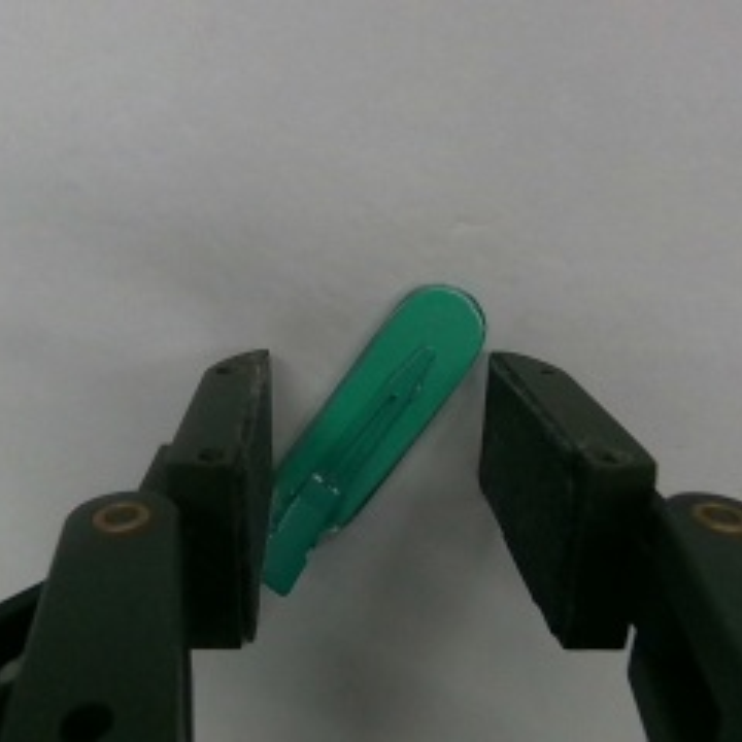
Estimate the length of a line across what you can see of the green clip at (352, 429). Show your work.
Actual size ≈ 1.5 cm
Opposite edges: (323, 407), (397, 463)
Apparent size = √((397 − 323)² + (463 − 407)²) = 93 px
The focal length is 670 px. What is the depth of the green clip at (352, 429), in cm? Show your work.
Distance from the camera = focal length × actual size / apparent size = 670 × 1.5 / 93 = 10.8 cm
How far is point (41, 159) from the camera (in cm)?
10.4
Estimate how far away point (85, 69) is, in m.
0.10
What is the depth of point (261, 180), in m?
0.10
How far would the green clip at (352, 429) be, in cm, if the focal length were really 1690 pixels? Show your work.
Distance from the camera = focal length × actual size / apparent size = 1690 × 1.5 / 93 = 27.3 cm
